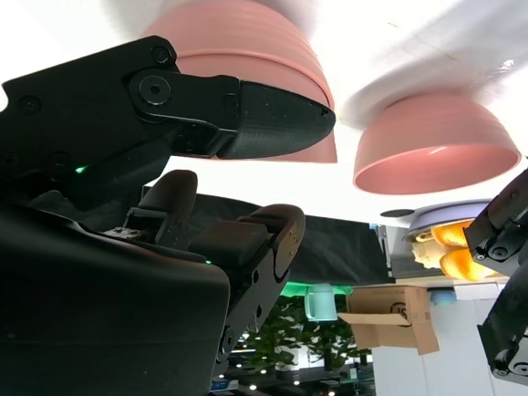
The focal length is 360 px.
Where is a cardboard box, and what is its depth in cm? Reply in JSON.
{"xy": [385, 316], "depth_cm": 189.3}
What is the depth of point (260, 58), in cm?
15.6
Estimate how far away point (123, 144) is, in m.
0.080
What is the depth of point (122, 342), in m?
0.064
